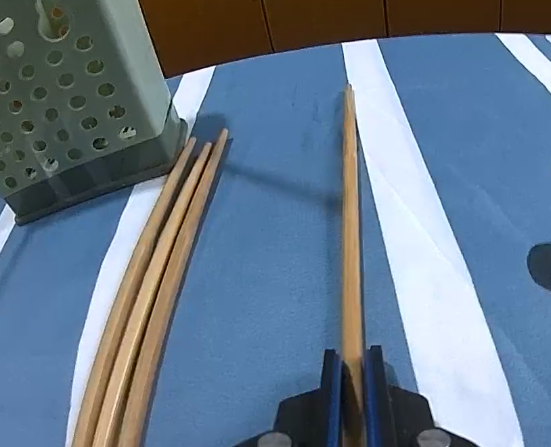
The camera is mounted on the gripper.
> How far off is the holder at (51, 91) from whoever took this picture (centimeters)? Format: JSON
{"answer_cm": 19}
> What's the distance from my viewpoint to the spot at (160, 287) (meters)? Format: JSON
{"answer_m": 0.17}
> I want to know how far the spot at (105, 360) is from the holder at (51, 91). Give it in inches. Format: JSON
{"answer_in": 6}
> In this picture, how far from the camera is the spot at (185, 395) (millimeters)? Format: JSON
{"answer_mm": 136}
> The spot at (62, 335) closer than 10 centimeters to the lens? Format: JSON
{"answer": false}
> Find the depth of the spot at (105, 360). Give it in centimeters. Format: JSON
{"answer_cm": 15}
